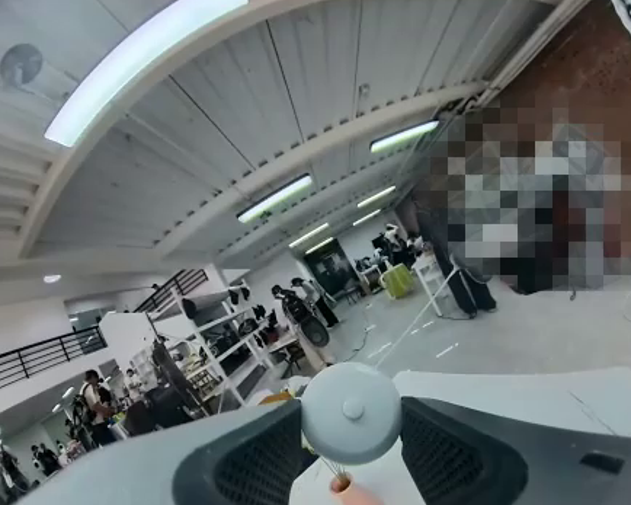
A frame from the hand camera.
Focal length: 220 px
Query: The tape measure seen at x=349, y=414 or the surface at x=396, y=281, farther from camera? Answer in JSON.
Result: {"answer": "surface at x=396, y=281"}
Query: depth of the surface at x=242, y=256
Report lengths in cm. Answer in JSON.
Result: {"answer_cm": 536}
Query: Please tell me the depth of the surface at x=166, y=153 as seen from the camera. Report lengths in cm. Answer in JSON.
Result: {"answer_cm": 186}
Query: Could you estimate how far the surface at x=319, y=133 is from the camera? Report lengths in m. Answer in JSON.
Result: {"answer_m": 2.85}
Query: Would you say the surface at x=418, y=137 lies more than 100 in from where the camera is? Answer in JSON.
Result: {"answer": true}
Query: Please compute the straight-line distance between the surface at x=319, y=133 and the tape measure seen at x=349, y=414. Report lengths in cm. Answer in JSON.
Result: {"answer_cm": 324}
